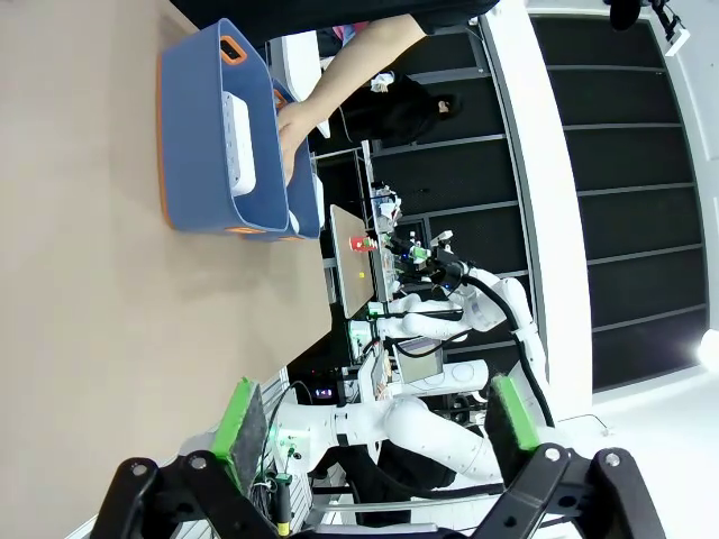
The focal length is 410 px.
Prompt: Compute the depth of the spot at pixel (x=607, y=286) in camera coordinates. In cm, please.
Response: about 399.6 centimeters

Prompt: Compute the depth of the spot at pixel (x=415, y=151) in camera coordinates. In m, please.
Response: about 4.526 meters

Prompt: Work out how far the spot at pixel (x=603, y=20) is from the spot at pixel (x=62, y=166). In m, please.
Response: about 5.942 meters

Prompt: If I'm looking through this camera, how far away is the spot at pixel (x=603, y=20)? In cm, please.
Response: about 387.2 centimeters

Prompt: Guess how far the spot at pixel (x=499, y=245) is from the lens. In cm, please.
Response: about 443.7 centimeters

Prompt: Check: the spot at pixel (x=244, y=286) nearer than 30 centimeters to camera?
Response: no

